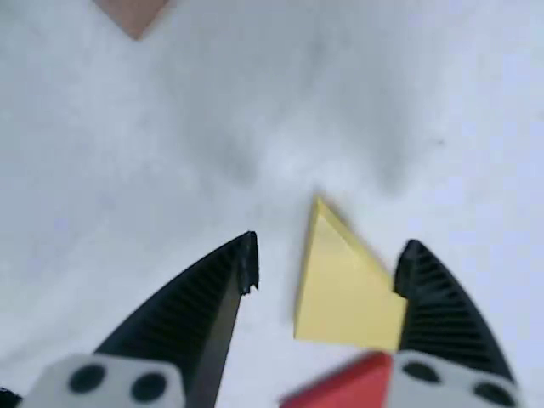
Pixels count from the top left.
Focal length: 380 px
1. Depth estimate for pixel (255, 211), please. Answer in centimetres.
15.1
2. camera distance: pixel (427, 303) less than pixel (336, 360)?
Yes.
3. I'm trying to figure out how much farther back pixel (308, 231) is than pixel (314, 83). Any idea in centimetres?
2.5
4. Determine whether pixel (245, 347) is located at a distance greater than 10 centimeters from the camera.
Yes.
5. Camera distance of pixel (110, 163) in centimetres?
14.7
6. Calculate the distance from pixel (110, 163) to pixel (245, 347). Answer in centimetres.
10.3
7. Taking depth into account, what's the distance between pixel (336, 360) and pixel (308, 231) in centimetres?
7.1
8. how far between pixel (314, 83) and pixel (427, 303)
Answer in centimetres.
7.7
